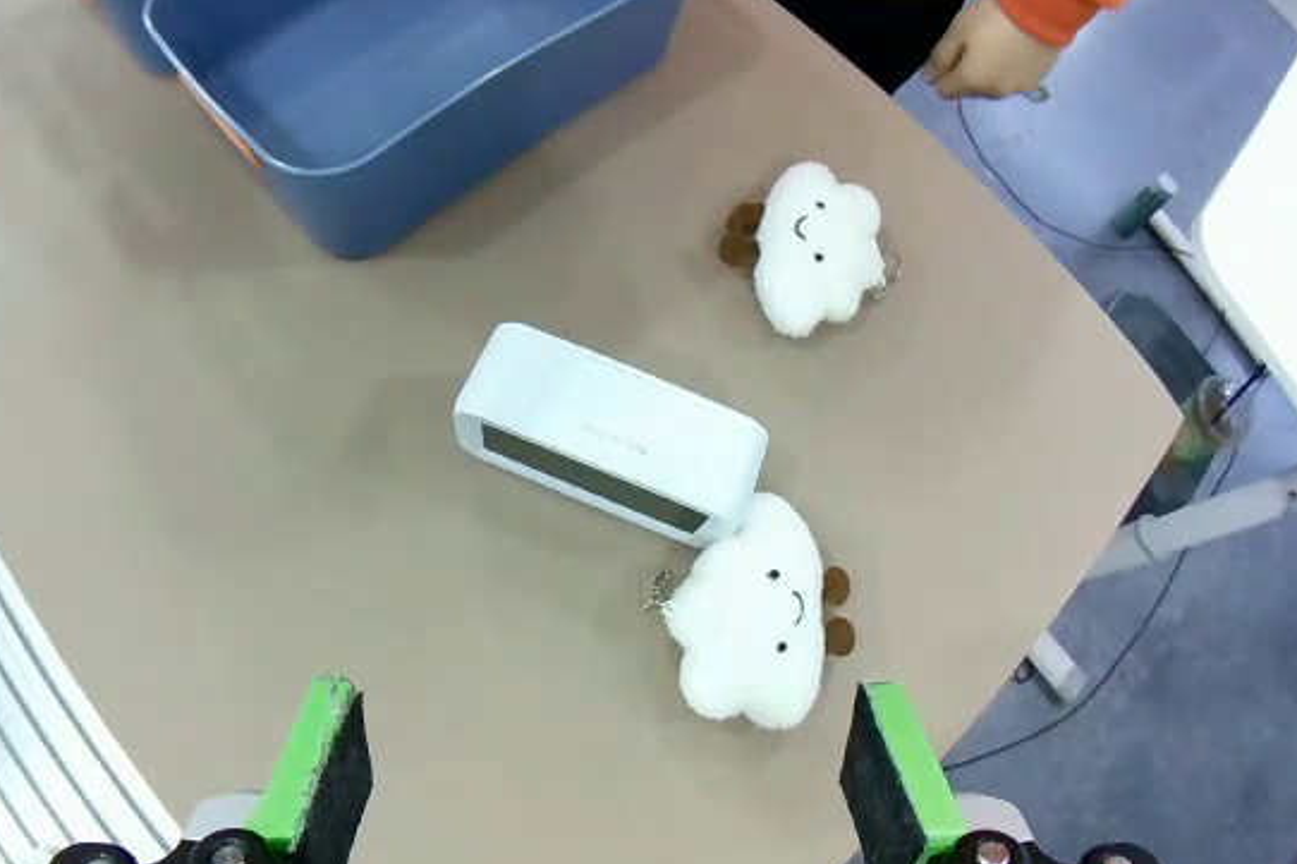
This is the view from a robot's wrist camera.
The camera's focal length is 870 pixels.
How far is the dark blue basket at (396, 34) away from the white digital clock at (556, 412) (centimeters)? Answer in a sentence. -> In the real scene, the dark blue basket at (396, 34) and the white digital clock at (556, 412) are separated by 29.5 cm, point to point.
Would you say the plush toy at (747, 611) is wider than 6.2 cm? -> Yes.
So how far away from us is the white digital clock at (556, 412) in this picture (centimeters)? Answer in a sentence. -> The distance between the lens and the white digital clock at (556, 412) is 37.0 cm.
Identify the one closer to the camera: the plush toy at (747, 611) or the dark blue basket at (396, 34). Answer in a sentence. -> Comparing the plush toy at (747, 611) and the dark blue basket at (396, 34), the smaller distance from the camera belongs to the plush toy.
